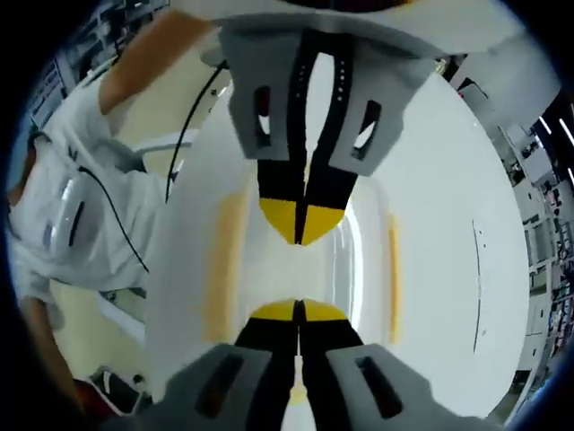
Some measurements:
Query: The box at x=314, y=269 — depth?
A. 0.074 m
B. 0.210 m
C. 0.352 m
D. 0.125 m
Result: B
Query: The spot at x=391, y=207 — depth?
A. 0.255 m
B. 0.406 m
Result: A
Query: The spot at x=421, y=353 — depth?
A. 0.179 m
B. 0.362 m
Result: A
Query: The spot at x=372, y=281 — depth?
A. 0.358 m
B. 0.075 m
C. 0.213 m
D. 0.126 m
Result: C
Query: The spot at x=332, y=320 — depth?
A. 0.082 m
B. 0.235 m
C. 0.139 m
Result: A
Query: The spot at x=223, y=339 — depth?
A. 0.029 m
B. 0.093 m
C. 0.166 m
D. 0.052 m
Result: C
Query: What's the distance from my viewpoint to the spot at x=289, y=147?
A. 0.040 m
B. 0.081 m
C. 0.010 m
D. 0.020 m
Result: B
Query: Checking: how far is the spot at x=216, y=116 from my camera right now?
A. 0.585 m
B. 0.130 m
C. 0.275 m
D. 0.061 m
Result: C
